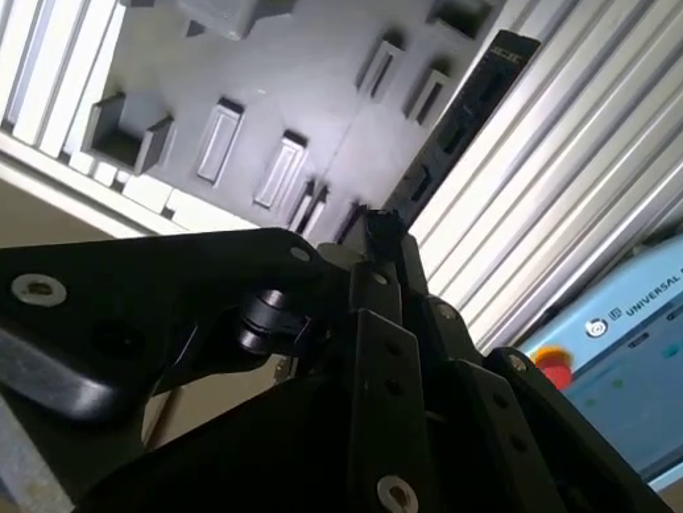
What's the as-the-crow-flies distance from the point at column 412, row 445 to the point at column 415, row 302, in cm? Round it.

6 centimetres.

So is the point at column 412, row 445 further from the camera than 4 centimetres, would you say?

Yes.

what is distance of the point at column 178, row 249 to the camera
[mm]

94 millimetres.

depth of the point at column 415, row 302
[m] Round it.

0.13 metres.

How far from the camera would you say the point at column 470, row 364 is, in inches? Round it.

4 inches.

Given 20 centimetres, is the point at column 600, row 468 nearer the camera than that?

Yes.

